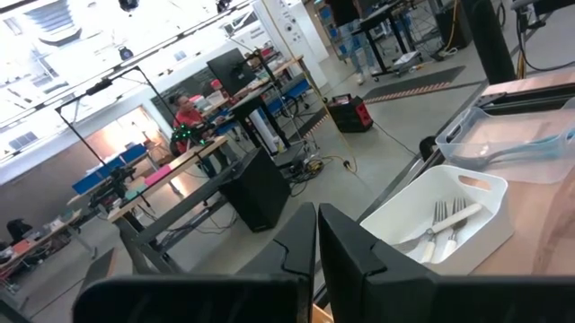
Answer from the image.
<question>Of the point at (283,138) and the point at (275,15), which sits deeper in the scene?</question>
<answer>point at (275,15)</answer>
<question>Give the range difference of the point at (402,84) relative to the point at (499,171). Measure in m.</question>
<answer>3.33</answer>
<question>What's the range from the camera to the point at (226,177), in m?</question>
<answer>2.56</answer>
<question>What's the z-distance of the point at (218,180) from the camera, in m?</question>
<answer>2.61</answer>
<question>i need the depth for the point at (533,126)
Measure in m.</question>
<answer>0.58</answer>
